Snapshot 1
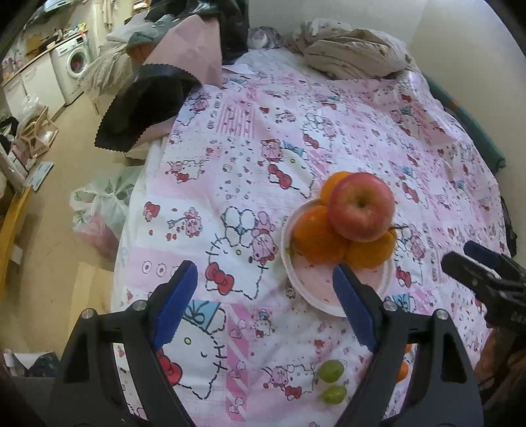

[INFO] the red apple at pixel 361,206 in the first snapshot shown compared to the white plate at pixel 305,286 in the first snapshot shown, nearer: the red apple
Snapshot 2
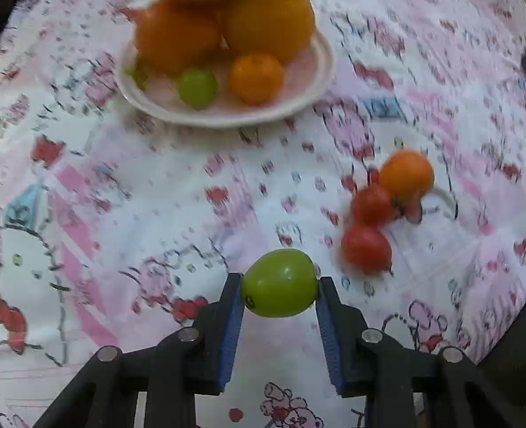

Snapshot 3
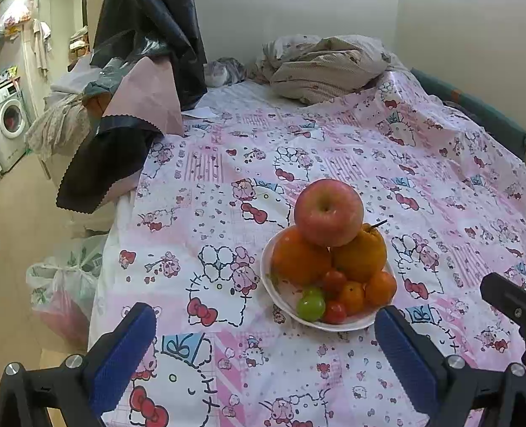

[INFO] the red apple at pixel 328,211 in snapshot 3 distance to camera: 282 millimetres
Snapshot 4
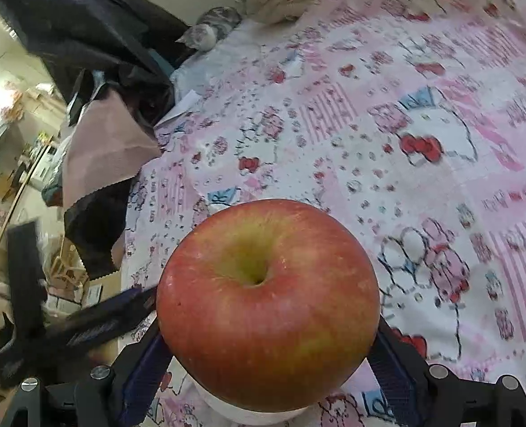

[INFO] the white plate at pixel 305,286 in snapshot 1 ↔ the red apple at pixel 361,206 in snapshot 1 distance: 134 millimetres
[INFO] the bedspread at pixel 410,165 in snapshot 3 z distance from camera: 645 millimetres
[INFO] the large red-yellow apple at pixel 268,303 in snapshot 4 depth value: 77 millimetres
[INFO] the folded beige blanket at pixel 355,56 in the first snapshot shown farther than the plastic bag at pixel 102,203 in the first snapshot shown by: 80 millimetres
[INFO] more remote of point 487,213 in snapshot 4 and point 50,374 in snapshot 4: point 487,213 in snapshot 4
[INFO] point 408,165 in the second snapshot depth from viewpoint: 174 millimetres
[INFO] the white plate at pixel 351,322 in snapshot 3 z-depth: 286 millimetres
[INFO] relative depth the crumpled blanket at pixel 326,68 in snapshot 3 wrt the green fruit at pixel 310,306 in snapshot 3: 571 millimetres
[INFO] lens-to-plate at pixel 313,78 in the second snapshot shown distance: 215 millimetres
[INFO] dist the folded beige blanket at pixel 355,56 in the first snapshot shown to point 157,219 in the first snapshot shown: 913 millimetres
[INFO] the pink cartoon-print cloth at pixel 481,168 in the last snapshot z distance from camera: 216 millimetres
